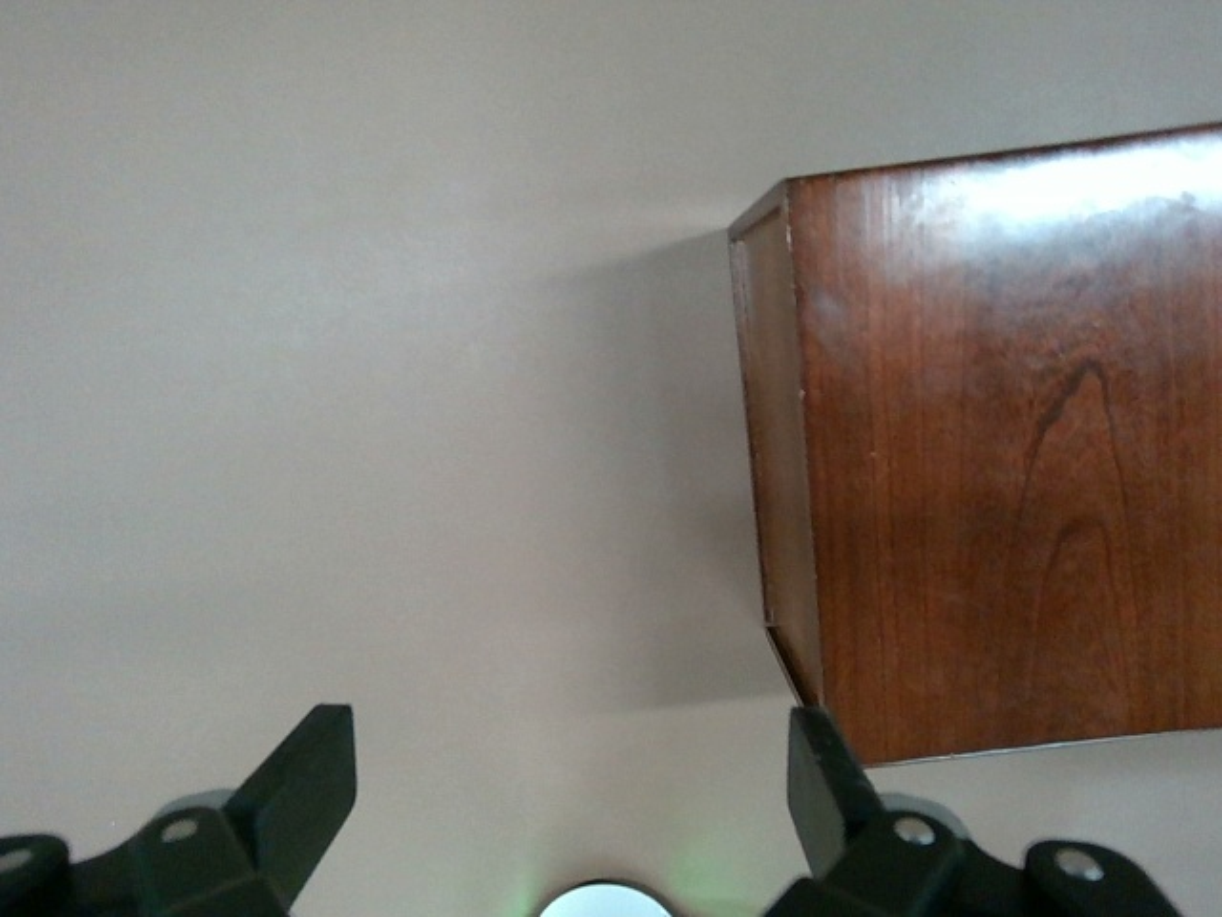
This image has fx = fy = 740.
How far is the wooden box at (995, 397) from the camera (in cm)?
42.4
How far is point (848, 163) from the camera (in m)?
0.581
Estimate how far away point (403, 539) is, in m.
0.644
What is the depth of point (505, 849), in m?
0.699
